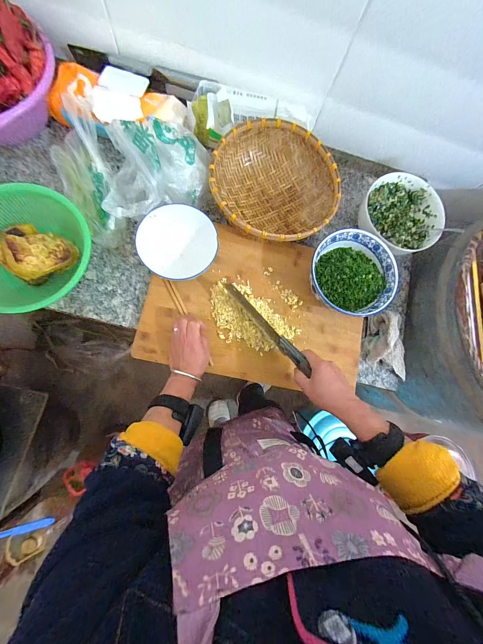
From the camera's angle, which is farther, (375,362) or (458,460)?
(458,460)

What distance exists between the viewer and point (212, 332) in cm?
51.8

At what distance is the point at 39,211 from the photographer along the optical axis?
48.5 centimetres

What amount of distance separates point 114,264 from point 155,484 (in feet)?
1.380

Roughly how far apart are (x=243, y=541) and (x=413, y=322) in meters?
0.578

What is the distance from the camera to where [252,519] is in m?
0.219

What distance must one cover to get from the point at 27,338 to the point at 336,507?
48.86 inches

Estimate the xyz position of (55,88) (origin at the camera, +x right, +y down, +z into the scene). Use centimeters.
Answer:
(-37.2, -46.7, 50.4)

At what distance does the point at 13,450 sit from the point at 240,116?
954mm

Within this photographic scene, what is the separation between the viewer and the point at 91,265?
525 millimetres

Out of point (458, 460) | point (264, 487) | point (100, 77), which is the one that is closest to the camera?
point (264, 487)

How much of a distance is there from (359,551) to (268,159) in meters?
0.686

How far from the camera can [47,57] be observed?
19.07 inches

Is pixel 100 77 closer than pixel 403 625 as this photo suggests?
No

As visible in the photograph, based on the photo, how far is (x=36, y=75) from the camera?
1.552 ft

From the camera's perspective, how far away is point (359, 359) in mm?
556

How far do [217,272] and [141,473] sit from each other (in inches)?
14.80

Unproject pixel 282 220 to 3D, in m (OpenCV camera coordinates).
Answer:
(0.094, -0.237, 0.587)

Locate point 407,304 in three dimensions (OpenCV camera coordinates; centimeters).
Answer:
(39.5, -4.1, 59.9)

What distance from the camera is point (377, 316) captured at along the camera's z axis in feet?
1.864

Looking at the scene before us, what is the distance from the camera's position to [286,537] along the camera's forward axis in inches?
8.17

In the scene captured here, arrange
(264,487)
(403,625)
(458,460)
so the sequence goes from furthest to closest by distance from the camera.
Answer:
(458,460)
(264,487)
(403,625)
